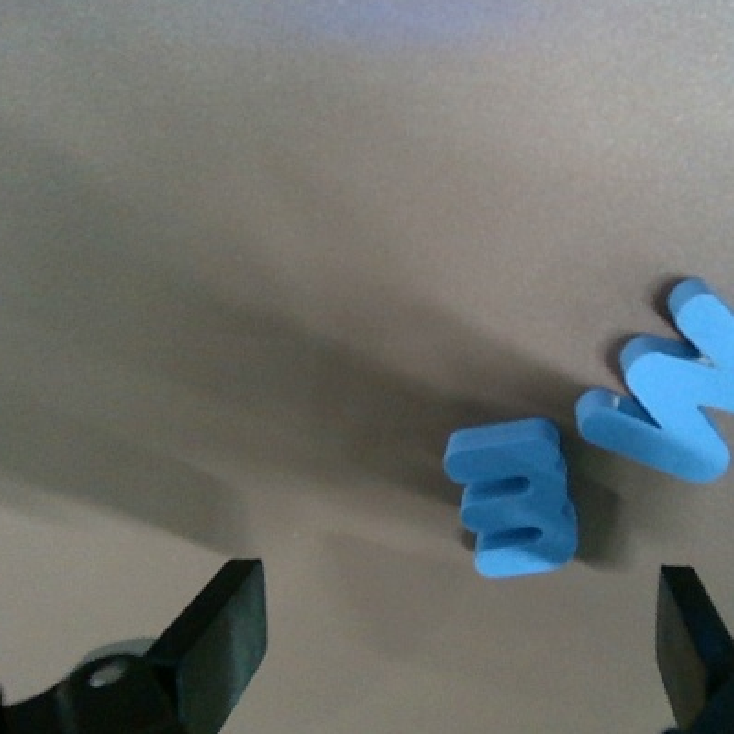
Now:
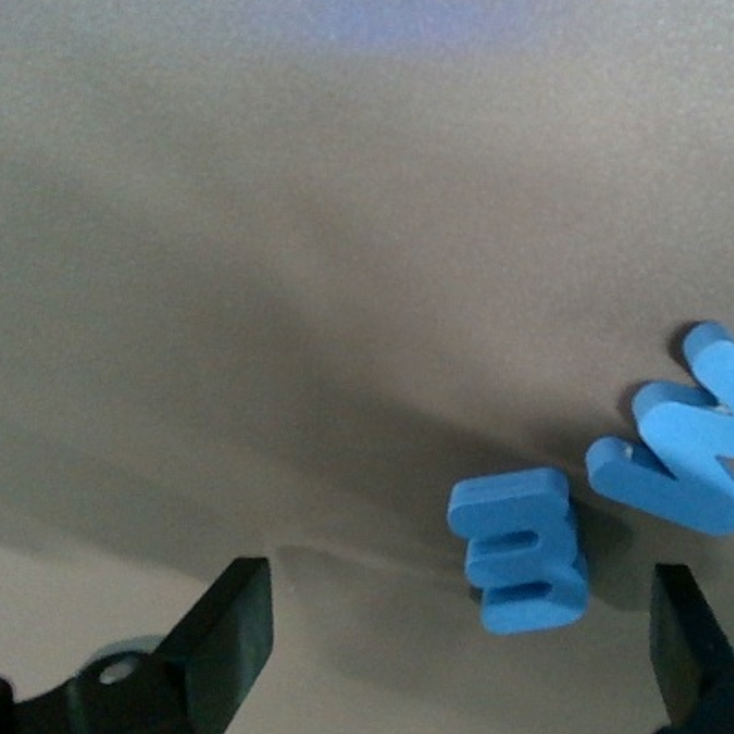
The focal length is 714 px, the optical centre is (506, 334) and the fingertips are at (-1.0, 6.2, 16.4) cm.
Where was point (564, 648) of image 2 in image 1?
[555, 595]
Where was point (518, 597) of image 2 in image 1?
[510, 541]
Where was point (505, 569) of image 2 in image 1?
[499, 514]
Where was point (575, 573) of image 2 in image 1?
[564, 519]
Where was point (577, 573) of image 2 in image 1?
[566, 519]
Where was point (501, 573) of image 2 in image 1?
[495, 518]
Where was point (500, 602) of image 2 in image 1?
[493, 547]
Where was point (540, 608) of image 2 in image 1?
[531, 553]
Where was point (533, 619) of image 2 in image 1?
[524, 563]
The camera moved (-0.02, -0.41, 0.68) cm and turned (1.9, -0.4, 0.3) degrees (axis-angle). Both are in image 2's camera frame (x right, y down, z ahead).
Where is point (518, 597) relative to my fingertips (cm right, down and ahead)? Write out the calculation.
Same point in image 1: (510, 541)
Lens distortion: small
With the camera's turn undone = (510, 541) rotated by (-1.9, 0.4, -0.3) degrees = (516, 567)
Parallax in y = 567 - 597 = -30 px
Pixels from centre = 567 - 334 = 233 px
Depth = (focal length · move down - pixels from centre · move ahead) / parallax = (714 · (-0.41) - 233 · 0.68) / (-30) = (-292.74 - 158.44) / (-30) = -451.18 / (-30) = 15.0 cm
Right of the camera = (x - centre x) · depth / focal length = (518 - 506) · 15.0 / 714 = 0.3 cm
Down from the camera = (y - centre y) · depth / focal length = (597 - 334) · 15.0 / 714 = 5.5 cm
Offset = (right, down, depth) - fingertips = (0.3, 5.5, 15.0) - (-1.0, 6.2, 16.4) = (1.3, -0.7, -1.4) cm
Between the fingers? yes
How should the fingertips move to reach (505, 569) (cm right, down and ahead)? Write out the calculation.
Same point in image 1: (499, 514)
Lens distortion: small
With the camera's turn undone = (499, 514) rotated by (-1.9, 0.4, -0.3) degrees = (505, 539)
Parallax in y = 539 - 569 = -30 px
Pixels from centre = 539 - 334 = 205 px
Depth = (focal length · move down - pixels from centre · move ahead) / parallax = (714 · (-0.41) - 205 · 0.68) / (-30) = (-292.74 - 139.4) / (-30) = -432.14 / (-30) = 14.4 cm
Right of the camera = (x - centre x) · depth / focal length = (505 - 506) · 14.4 / 714 = 0.0 cm
Down from the camera = (y - centre y) · depth / focal length = (569 - 334) · 14.4 / 714 = 4.7 cm
Offset = (right, down, depth) - fingertips = (0.0, 4.7, 14.4) - (-1.0, 6.2, 16.4) = (1.0, -1.5, -2.0) cm
Between the fingers? maybe
